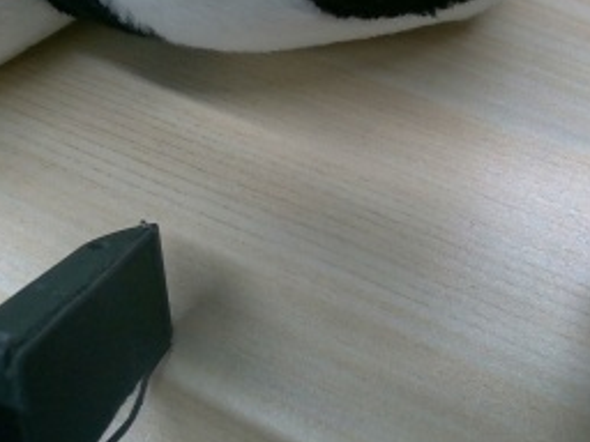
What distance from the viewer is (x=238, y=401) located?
9.5 centimetres

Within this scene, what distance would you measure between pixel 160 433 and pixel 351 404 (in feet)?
0.114

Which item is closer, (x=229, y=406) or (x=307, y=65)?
(x=229, y=406)

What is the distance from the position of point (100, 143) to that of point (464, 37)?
0.095 m

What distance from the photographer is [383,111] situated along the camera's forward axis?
0.119 metres

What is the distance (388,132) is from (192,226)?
49 millimetres

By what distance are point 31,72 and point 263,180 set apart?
0.231 ft

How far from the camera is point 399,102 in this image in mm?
120

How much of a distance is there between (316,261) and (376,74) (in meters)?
0.052

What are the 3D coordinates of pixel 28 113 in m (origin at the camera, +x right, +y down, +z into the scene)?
(-0.064, -0.026, 0.131)

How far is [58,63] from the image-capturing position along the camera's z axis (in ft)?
0.451

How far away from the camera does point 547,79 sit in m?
0.118

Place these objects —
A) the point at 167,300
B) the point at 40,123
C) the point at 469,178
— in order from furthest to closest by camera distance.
the point at 40,123 → the point at 469,178 → the point at 167,300

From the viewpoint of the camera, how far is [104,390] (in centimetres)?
7.1

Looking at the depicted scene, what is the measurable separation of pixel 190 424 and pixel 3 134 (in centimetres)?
8.4

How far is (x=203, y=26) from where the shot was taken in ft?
0.292

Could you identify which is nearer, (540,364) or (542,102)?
(540,364)

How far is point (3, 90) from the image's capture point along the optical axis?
135mm

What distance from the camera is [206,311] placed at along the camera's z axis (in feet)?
0.339

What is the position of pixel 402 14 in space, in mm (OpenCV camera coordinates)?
(21, -40, 94)

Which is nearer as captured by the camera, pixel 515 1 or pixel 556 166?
pixel 556 166

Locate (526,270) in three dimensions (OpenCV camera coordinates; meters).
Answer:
(0.048, 0.010, 0.098)

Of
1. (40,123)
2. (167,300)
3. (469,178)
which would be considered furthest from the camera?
(40,123)
